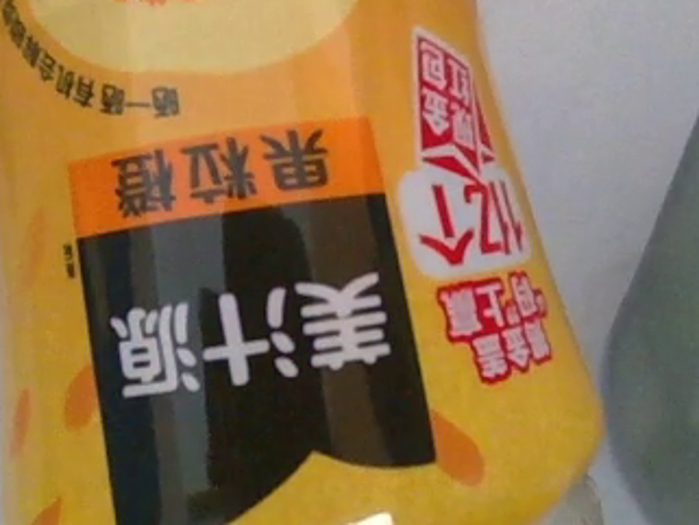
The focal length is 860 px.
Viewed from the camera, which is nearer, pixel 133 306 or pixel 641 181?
pixel 133 306

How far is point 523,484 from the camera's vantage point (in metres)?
0.063

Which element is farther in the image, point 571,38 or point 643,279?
point 571,38

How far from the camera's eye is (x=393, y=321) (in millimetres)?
61

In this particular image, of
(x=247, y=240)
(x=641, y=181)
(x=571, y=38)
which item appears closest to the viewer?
(x=247, y=240)

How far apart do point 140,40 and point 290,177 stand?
0.015 m

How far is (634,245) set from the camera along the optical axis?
44.8 cm

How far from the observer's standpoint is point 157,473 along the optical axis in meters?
0.060

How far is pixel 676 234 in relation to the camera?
320 mm

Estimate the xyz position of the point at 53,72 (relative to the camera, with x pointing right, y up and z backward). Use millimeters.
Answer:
(-22, 14, -63)

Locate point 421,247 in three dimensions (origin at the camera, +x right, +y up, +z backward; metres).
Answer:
(0.005, 0.001, -0.063)

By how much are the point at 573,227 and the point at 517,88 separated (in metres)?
0.104

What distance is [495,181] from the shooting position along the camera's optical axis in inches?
2.69

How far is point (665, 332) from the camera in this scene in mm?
340

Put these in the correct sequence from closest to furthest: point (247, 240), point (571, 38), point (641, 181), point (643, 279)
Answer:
1. point (247, 240)
2. point (643, 279)
3. point (641, 181)
4. point (571, 38)

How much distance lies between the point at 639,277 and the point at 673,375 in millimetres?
58

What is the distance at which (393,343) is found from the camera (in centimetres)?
6.1

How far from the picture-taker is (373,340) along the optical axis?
6.0cm

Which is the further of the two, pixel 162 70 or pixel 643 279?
pixel 643 279

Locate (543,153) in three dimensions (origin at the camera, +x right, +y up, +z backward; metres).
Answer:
(0.108, 0.061, -0.483)

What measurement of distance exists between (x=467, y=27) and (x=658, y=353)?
0.992 feet

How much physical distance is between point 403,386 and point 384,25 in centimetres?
2.7

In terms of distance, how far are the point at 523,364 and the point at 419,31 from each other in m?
0.027
